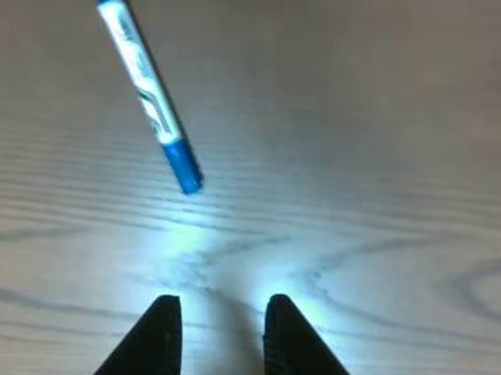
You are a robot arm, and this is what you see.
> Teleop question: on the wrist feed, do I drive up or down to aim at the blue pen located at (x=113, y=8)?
up
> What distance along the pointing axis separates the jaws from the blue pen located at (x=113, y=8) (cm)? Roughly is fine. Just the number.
21
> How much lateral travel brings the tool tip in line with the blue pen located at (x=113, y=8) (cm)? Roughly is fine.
6 to the left
